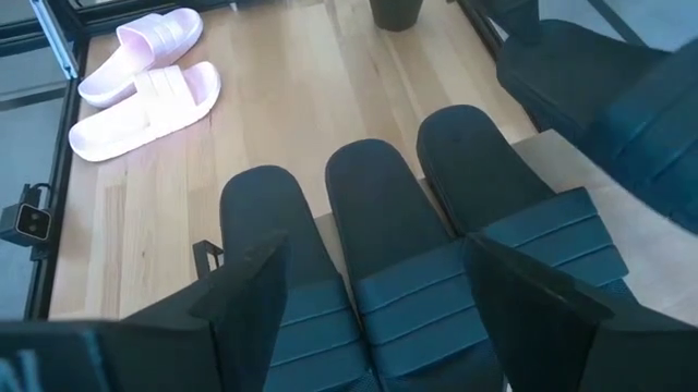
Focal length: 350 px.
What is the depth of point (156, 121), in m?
0.551
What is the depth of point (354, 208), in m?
0.288
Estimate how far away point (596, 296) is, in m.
0.065
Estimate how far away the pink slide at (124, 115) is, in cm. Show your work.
Actual size ~ 25.2 cm
Edge pixels: (68, 140), (218, 75)
Apparent size = sqrt((218 - 68)**2 + (140 - 75)**2) = 163 px
Distance from the camera = focal length * actual size / apparent size = 350 * 25.2 / 163 = 54.1 cm
